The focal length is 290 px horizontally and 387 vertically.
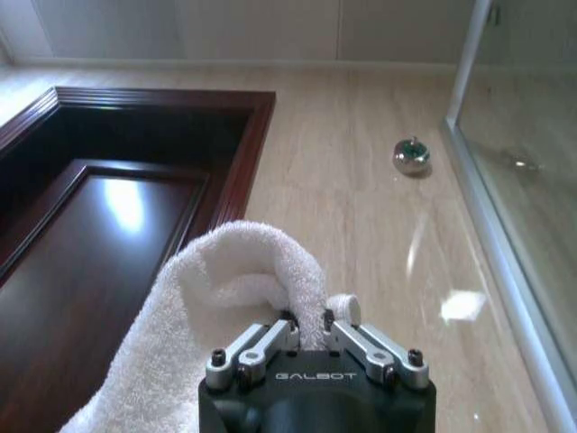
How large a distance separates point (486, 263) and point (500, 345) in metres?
0.144

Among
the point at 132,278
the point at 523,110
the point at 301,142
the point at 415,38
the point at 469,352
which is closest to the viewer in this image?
the point at 469,352

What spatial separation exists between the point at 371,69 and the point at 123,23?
1.015m

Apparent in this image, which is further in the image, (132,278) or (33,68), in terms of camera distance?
(33,68)

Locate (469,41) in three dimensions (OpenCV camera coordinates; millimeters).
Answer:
(471, -355, 766)

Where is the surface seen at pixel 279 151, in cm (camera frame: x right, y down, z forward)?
(-3.0, -15.1, 84.6)

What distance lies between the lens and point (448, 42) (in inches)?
42.14

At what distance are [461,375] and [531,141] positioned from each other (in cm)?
36.2

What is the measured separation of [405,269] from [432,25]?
0.808 m

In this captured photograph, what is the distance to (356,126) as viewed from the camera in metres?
0.910

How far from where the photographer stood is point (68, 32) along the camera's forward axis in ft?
4.063

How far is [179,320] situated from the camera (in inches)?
7.83

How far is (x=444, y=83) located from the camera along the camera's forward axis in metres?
1.069

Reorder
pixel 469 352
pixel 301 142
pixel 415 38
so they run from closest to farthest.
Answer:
pixel 469 352
pixel 301 142
pixel 415 38

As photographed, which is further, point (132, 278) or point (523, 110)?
point (132, 278)

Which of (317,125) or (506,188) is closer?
(506,188)

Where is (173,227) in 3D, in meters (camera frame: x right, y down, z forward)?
(-0.331, 0.014, 0.829)

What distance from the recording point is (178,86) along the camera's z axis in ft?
3.719

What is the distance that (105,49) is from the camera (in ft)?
4.106

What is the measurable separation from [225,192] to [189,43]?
2.380 ft

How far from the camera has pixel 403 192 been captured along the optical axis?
2.374 ft

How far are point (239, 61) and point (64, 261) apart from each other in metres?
0.818

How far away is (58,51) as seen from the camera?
4.239ft
